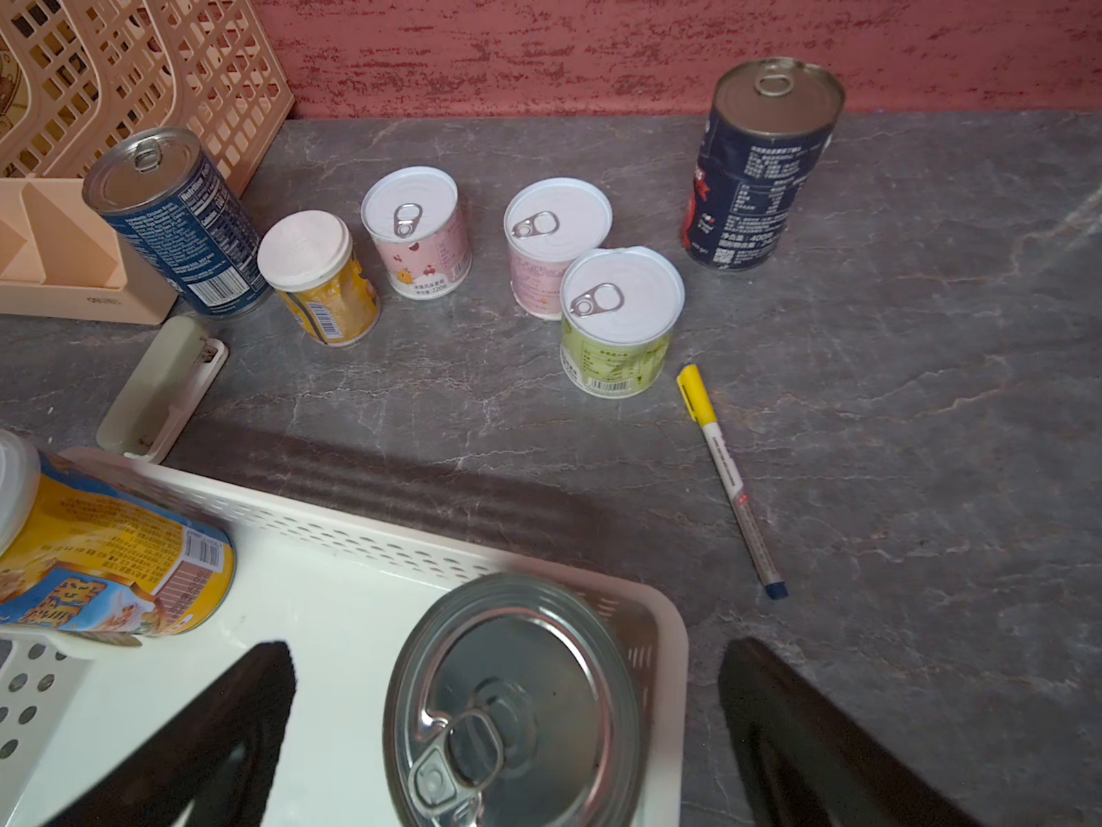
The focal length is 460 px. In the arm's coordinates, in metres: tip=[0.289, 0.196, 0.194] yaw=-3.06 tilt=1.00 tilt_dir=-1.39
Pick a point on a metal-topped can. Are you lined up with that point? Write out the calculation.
Metal-topped can: pixel (518, 705)
Going straight down, the gripper lands at: (533, 681)
Error right in the picture ≈ -0.005 m
Error up in the picture ≈ -0.007 m
Picture right, in the arm's axes = (cos(yaw), sin(yaw)) = (cos(-3.06), sin(-3.06)) = (-0.997, -0.082)
Picture up, in the arm's axes = (-sin(yaw), cos(yaw)) = (0.082, -0.997)
Move = error right × picture right + error up × picture up = -0.005 × (-0.997, -0.082) + (-0.007) × (0.082, -0.997) = (0.004, 0.007) m
Target = tip + move = (0.289, 0.196) + (0.004, 0.007) = (0.293, 0.203) m
Length of the move = √(0.004² + 0.007²) = 0.008 m
Lined up (within 0.02 m)? 0.008 < 0.02, so yes
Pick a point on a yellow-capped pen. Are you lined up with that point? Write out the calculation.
Yellow-capped pen: pixel (729, 476)
Going straight down, the gripper lands at: (533, 681)
Error right in the picture ≈ 0.113 m
Error up in the picture ≈ 0.105 m
Picture right, in the arm's axes = (cos(yaw), sin(yaw)) = (cos(-3.06), sin(-3.06)) = (-0.997, -0.082)
Picture up, in the arm's axes = (-sin(yaw), cos(yaw)) = (0.082, -0.997)
Move = error right × picture right + error up × picture up = 0.113 × (-0.997, -0.082) + 0.105 × (0.082, -0.997) = (-0.104, -0.114) m
Target = tip + move = (0.289, 0.196) + (-0.104, -0.114) = (0.185, 0.082) m
Length of the move = √((-0.104)² + (-0.114)²) = 0.154 m
Lined up (within 0.02 m)? 0.154 ≥ 0.02, so no
